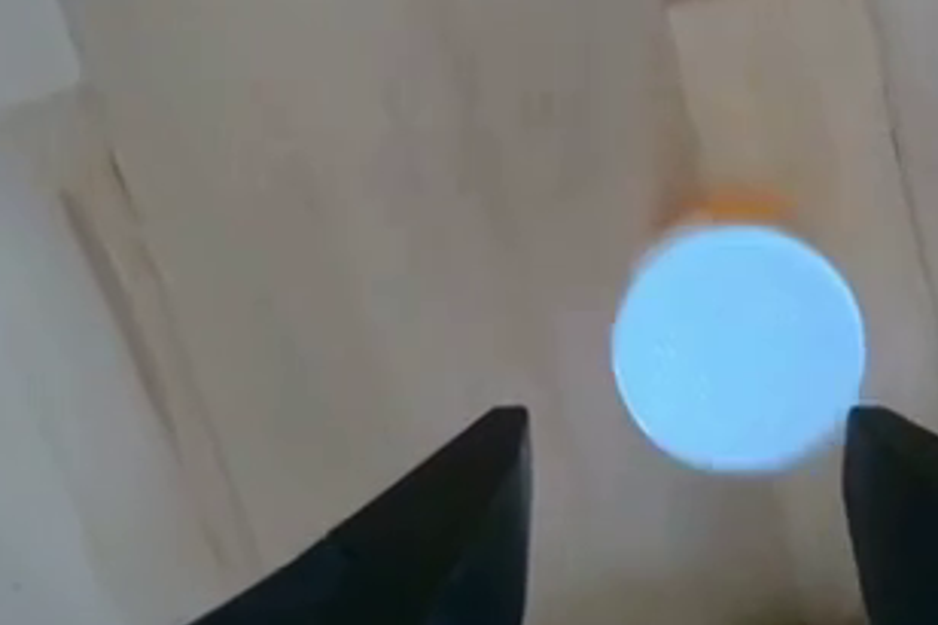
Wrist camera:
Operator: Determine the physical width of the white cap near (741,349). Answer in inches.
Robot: 1.8in
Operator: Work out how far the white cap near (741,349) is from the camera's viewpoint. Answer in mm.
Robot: That's 180mm.
